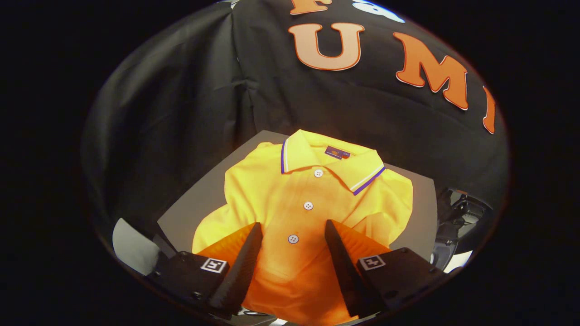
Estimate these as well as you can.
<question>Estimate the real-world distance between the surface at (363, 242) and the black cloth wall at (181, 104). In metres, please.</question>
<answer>~0.924m.</answer>
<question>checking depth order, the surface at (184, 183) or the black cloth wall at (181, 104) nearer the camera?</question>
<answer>The black cloth wall at (181, 104).</answer>
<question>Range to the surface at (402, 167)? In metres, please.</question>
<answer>~0.658m.</answer>
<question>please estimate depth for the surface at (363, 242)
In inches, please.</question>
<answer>~4.0in.</answer>
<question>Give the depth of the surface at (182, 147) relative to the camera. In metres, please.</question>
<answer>~0.660m.</answer>
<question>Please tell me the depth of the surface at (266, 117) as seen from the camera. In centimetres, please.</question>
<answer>~92.1cm.</answer>
